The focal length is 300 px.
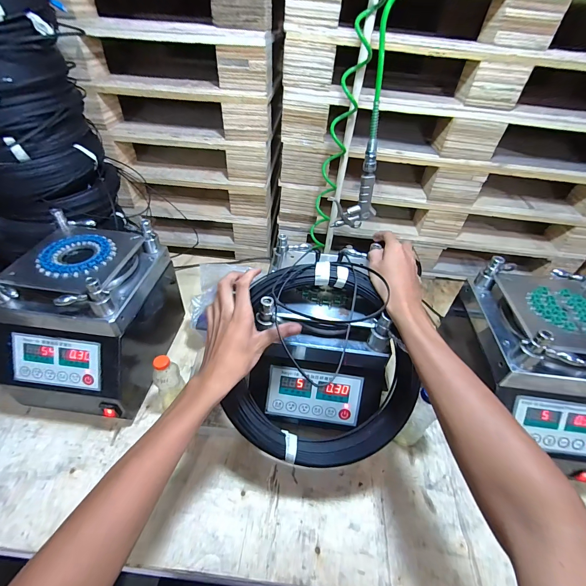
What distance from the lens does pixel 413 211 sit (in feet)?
3.46

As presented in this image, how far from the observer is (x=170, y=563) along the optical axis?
453 millimetres

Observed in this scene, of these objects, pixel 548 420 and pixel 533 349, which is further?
pixel 548 420

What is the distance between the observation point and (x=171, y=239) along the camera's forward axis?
1141mm

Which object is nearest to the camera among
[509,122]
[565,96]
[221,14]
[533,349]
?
[533,349]

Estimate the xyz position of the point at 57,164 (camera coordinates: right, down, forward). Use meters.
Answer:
(-0.543, -0.297, 0.702)

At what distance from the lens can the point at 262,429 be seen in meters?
0.48

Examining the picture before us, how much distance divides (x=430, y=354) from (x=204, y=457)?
44.4 cm

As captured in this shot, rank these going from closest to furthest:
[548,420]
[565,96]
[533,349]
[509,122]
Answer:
[533,349]
[548,420]
[509,122]
[565,96]

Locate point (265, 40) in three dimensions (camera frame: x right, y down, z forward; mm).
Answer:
(-64, -593, 712)

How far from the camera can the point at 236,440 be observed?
58.4cm

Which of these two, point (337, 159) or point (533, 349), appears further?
point (337, 159)

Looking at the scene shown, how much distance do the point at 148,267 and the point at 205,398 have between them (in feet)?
1.08

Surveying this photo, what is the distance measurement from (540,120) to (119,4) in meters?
1.31

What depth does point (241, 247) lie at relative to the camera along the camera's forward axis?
1.12 metres

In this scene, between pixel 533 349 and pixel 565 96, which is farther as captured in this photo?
pixel 565 96

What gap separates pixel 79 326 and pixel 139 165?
0.70m

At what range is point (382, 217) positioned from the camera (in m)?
1.05

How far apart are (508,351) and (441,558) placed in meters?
0.34

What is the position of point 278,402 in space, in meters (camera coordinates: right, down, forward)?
(-0.024, 0.182, 0.507)

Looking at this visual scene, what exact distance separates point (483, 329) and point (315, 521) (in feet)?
1.42

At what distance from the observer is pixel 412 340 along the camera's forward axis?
377 millimetres

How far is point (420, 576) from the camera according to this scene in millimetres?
457
